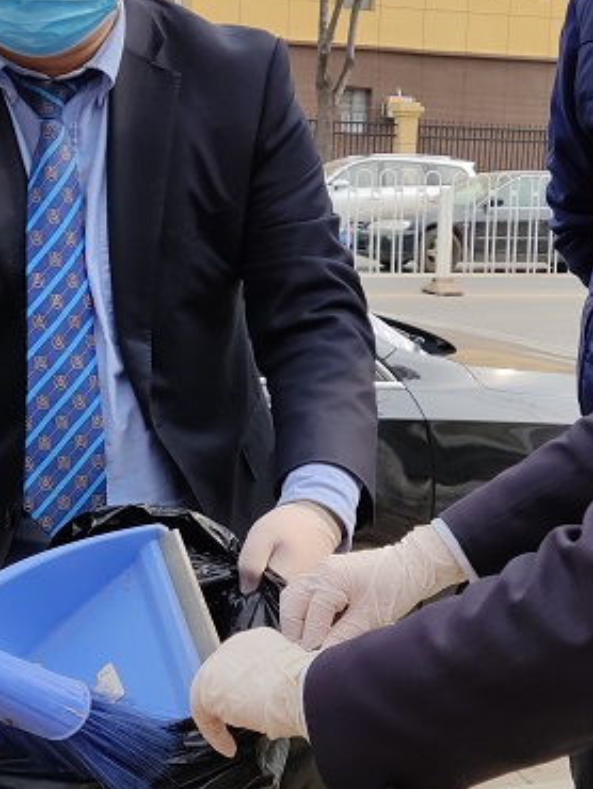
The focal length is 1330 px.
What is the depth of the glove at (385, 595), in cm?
112.0
